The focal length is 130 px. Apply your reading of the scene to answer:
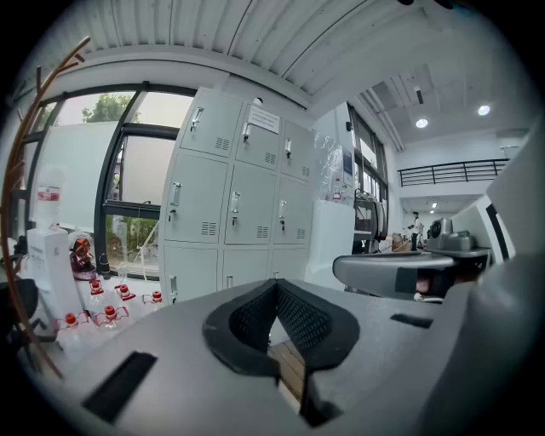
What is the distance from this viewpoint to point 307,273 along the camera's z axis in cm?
88.0

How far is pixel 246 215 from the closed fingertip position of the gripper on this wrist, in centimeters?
59.2

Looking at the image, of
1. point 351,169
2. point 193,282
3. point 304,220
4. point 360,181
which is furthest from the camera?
point 360,181

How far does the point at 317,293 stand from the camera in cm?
8.0

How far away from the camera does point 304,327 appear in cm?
6.8

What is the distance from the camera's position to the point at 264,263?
0.737 metres

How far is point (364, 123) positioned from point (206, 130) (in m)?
5.364

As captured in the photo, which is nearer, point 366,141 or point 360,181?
point 360,181

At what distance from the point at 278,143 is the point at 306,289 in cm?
86.5

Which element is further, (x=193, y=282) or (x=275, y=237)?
(x=275, y=237)

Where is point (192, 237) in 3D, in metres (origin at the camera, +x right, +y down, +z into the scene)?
(-0.384, 0.092, 0.551)

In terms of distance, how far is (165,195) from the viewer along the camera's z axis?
0.483 meters

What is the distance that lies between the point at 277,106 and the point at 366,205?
212.7 cm

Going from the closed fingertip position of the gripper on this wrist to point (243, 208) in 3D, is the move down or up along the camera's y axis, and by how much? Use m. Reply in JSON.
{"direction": "up", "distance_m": 0.105}

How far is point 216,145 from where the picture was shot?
58.7cm

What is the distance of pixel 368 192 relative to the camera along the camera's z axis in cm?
232.2

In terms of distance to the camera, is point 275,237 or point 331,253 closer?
point 275,237

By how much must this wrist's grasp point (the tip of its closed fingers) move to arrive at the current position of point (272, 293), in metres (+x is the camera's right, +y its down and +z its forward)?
(-0.008, 0.008, -0.015)

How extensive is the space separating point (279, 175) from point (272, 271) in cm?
59.7

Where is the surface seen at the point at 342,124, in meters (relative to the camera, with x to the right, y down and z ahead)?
(1.308, -1.766, 1.942)

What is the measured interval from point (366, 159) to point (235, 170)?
152.14 inches

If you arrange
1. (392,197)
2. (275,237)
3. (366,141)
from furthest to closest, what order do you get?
1. (392,197)
2. (366,141)
3. (275,237)

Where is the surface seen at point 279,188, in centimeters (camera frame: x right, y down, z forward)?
(3.8, -18.1, 77.7)

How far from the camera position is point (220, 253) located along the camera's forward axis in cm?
61.6

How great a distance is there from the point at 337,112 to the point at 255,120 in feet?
7.459

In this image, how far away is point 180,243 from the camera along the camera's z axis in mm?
521

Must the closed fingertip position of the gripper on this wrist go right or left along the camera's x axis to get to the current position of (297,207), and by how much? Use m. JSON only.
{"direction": "right", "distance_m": 0.153}
